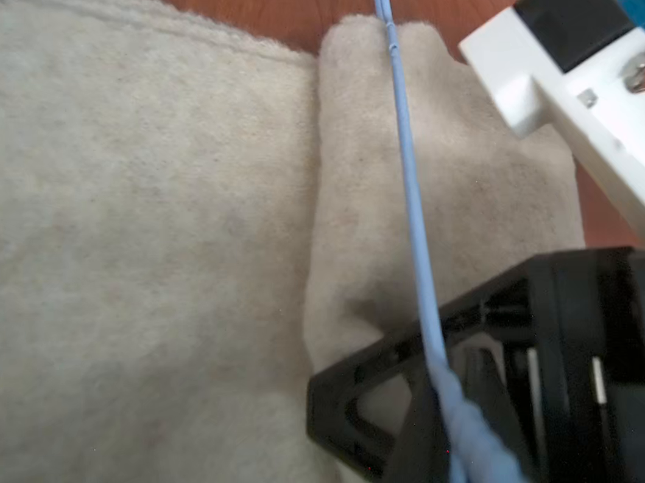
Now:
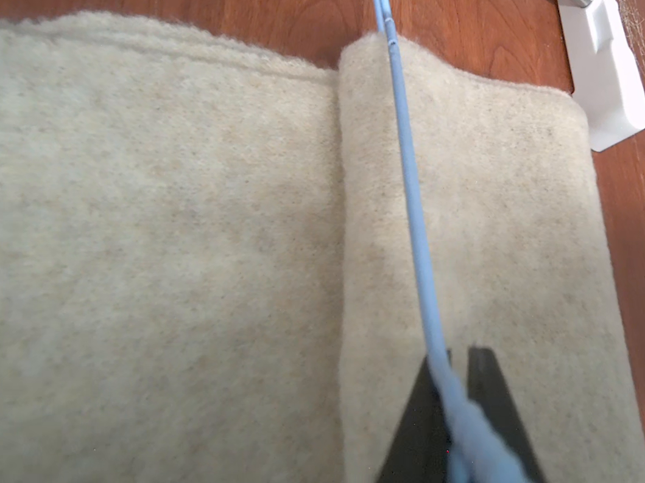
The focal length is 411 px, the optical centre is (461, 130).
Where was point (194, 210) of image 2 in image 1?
[157, 188]
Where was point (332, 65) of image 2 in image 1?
[308, 48]
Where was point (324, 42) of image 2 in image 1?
[298, 26]
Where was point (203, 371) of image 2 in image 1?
[163, 359]
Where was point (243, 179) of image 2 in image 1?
[211, 158]
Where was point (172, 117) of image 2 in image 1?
[134, 89]
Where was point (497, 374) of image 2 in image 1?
on the gripper
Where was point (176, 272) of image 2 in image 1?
[135, 252]
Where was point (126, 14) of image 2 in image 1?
out of view
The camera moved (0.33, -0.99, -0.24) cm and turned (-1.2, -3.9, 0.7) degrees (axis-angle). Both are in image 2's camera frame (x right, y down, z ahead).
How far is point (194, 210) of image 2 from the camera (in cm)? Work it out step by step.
Same point in image 1: (157, 188)
Lens distortion: small
Without the rotation = (157, 188) rotated by (1.2, 3.9, -0.7) degrees = (200, 180)
Parallax in y = 180 - 210 = -30 px
Pixels from centre = 180 - 130 = 50 px
Depth = (focal length * move down - pixels from centre * move ahead) / parallax = (411 * (-0.99) - 50 * (-0.24)) / (-30) = (-406.89 - (-12)) / (-30) = -394.89 / (-30) = 13.2 cm
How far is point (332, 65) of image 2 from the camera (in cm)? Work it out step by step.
Same point in image 1: (308, 48)
Lens distortion: small
Without the rotation = (308, 48) rotated by (1.2, 3.9, -0.7) degrees = (338, 43)
Parallax in y = 43 - 65 = -22 px
Pixels from centre = 43 - 130 = -87 px
Depth = (focal length * move down - pixels from centre * move ahead) / parallax = (411 * (-0.99) - (-87) * (-0.24)) / (-22) = (-406.89 - 20.88) / (-22) = -427.77 / (-22) = 19.4 cm
